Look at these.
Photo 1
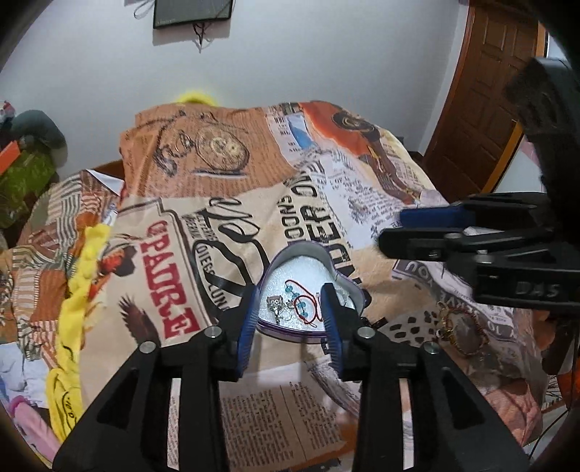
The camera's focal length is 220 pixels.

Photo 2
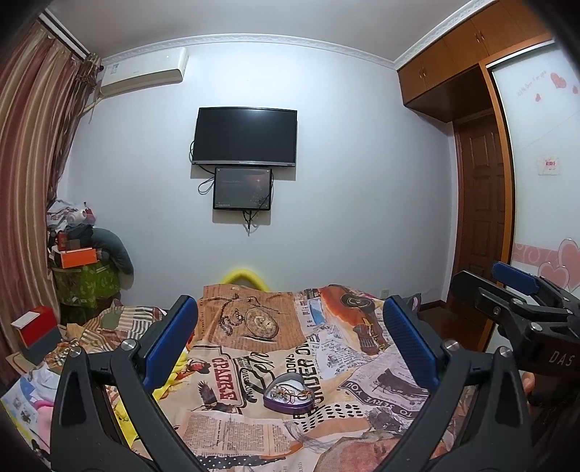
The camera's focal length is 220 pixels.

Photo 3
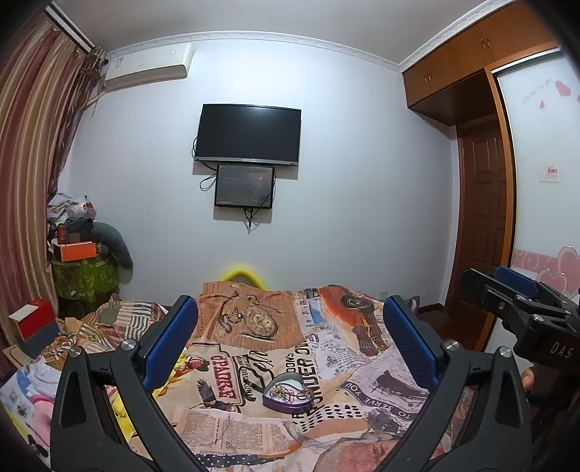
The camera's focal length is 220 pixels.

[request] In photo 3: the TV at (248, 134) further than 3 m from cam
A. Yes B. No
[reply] B
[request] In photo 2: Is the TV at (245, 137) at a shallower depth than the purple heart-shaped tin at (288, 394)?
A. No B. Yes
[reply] A
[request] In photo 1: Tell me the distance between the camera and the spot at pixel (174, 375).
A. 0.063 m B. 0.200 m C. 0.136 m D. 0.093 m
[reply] A
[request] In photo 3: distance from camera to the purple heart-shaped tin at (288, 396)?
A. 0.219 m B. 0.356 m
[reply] B
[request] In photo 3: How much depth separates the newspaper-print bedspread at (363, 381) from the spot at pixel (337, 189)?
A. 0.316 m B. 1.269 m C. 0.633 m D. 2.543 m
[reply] B
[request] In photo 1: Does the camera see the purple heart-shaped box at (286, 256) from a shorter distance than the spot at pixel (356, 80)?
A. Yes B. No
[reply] A
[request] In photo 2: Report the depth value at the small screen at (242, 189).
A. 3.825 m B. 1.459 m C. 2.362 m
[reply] B
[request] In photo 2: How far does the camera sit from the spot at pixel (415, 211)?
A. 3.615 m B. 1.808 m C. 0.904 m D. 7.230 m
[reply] B
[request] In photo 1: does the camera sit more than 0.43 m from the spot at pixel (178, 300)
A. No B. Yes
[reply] A
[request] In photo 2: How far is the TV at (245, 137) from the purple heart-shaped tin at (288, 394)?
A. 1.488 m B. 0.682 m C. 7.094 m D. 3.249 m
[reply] A
